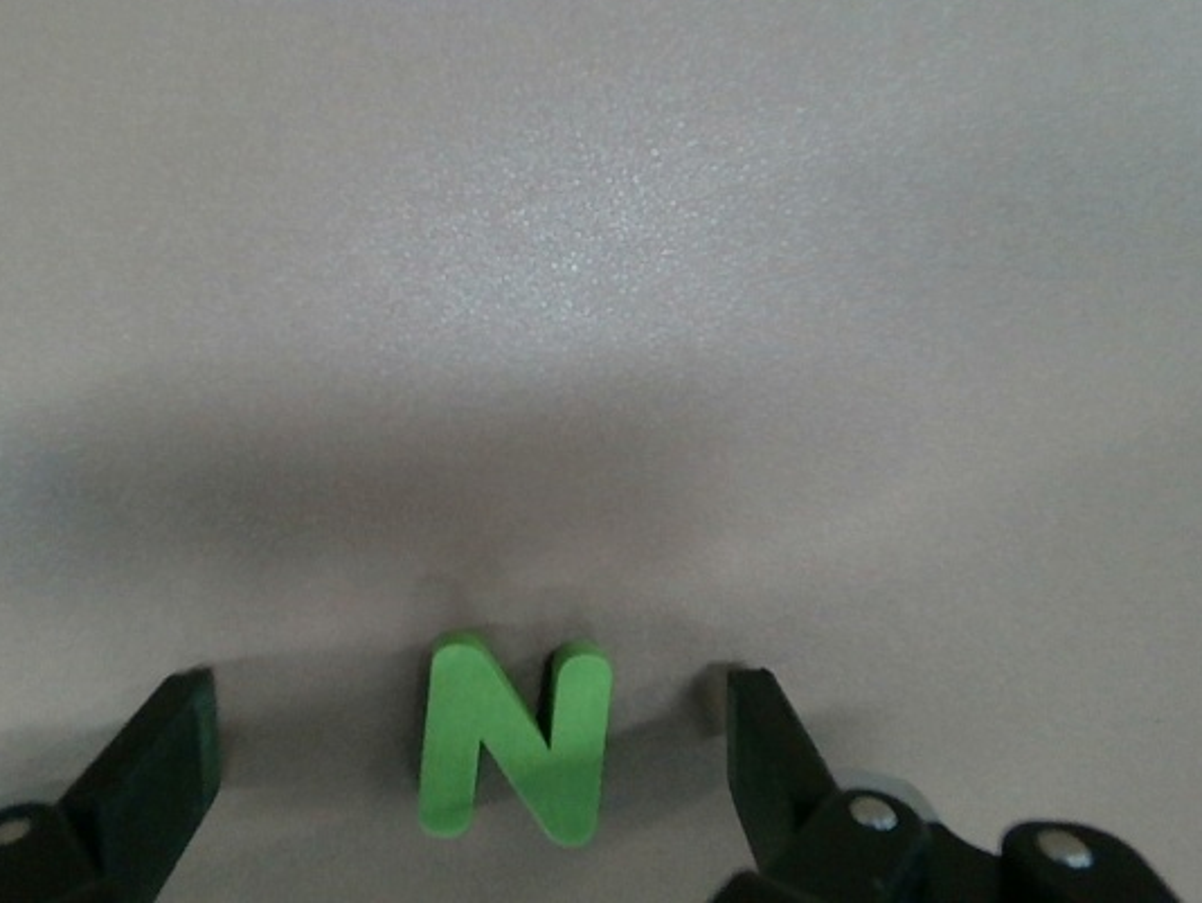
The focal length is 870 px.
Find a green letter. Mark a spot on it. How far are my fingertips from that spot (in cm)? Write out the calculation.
Where the fingertips would meet: pixel (475, 683), depth ≈ 16.4 cm
Green letter: pixel (473, 705), depth ≈ 14.3 cm
Forward = object depth − fingertip depth = 14.3 − 16.4 = -2.1 cm
Right of the fingertips ≈ 0.1 cm
Down from the fingertips ≈ -0.4 cm
Straight-line distance = √(forward² + right² + down²) = √((-2.1)² + 0.1² + (-0.4)²) = 2.1 cm
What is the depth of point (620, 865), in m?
0.152
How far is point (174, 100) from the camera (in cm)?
14.3
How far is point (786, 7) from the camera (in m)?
0.149
